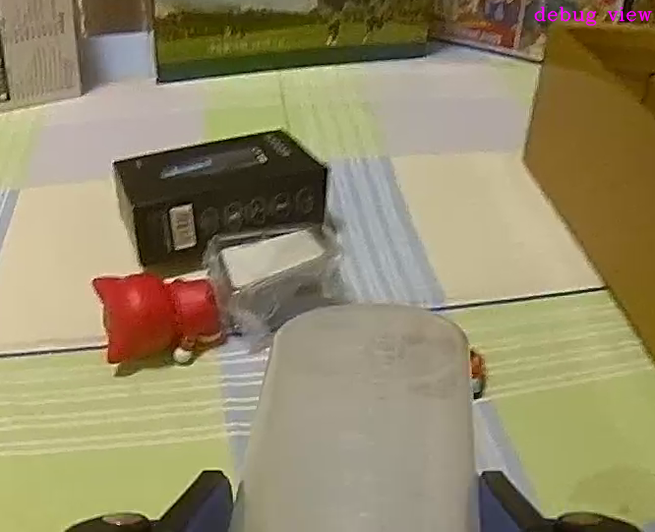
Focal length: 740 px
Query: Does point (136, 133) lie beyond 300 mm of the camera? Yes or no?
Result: yes
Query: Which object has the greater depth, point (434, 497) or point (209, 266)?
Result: point (209, 266)
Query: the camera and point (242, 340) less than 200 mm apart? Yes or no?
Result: no
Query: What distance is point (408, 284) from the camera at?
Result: 479 mm
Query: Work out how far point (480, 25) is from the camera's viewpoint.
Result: 758 mm
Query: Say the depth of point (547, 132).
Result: 551 mm
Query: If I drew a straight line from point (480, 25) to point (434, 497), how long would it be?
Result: 708 mm
